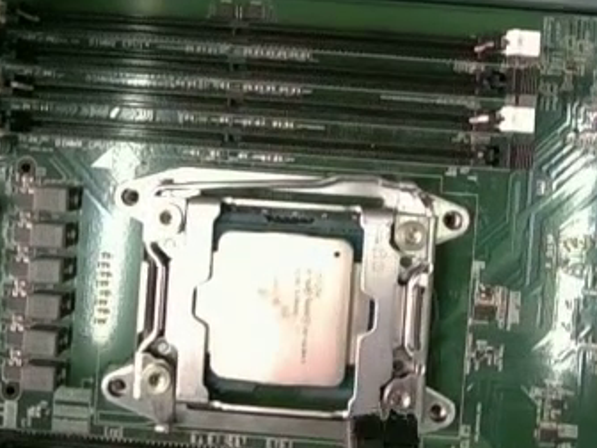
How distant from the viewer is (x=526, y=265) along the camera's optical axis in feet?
0.67

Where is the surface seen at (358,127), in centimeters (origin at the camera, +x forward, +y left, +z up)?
(20.1, -1.7, 2.8)

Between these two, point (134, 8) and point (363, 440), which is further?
point (134, 8)

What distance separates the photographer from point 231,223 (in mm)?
201

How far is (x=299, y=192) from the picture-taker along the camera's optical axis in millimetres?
203

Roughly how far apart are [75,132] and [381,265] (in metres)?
0.10

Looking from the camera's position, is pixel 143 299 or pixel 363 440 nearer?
pixel 363 440

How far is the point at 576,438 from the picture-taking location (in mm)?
208

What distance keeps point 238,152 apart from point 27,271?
0.07m

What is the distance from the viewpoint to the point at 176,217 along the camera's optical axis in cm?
19.9

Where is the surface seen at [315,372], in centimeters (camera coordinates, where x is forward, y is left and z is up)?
(20.1, -0.5, -4.1)

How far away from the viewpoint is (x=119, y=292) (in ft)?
0.68

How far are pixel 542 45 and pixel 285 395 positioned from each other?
12.6cm

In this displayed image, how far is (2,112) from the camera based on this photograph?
0.633 feet

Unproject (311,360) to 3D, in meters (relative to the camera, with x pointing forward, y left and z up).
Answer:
(0.200, -0.004, -0.038)

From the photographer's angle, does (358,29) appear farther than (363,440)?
Yes

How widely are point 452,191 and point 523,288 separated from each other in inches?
1.37

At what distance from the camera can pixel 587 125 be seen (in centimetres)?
20.1

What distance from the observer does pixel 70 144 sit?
205mm

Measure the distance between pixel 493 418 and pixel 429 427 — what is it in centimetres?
1.9

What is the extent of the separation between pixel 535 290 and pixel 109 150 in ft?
0.43
